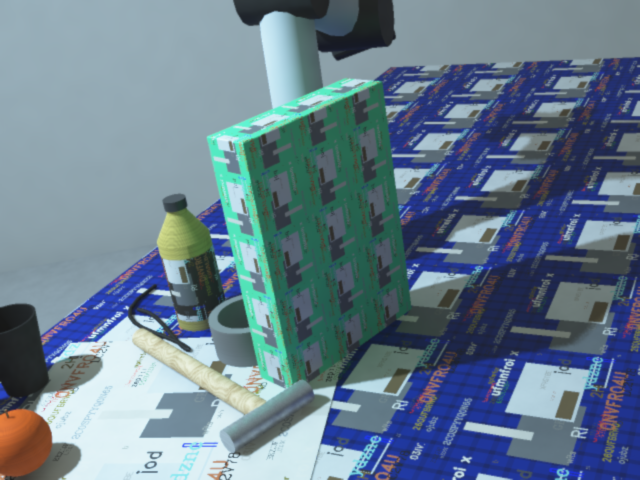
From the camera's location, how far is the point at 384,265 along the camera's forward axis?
1.025 meters

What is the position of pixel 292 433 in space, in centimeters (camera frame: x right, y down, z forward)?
(-2.9, 20.4, 88.9)

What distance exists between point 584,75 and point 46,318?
2.240m

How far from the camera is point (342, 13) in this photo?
3.791 ft

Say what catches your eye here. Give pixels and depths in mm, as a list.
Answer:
- cup [21,351]: 1012 mm
- bottle [189,265]: 1081 mm

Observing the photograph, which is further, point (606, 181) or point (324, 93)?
point (606, 181)

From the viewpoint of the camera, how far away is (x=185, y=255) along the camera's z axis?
42.31 inches

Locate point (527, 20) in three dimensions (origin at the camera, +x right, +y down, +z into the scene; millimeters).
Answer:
(863, -913, 3506)

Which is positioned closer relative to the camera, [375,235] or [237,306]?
[375,235]

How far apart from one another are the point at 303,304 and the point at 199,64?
2673 millimetres

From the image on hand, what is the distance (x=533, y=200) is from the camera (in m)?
1.329

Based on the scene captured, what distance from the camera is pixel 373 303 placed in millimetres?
1024

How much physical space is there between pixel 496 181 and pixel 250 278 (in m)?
0.641

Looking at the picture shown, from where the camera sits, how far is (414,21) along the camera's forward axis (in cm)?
346.1

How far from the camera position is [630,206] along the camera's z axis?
1.255m

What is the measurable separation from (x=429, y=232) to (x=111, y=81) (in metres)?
2.467

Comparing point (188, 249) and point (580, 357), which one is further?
point (188, 249)

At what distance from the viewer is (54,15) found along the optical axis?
331.3cm
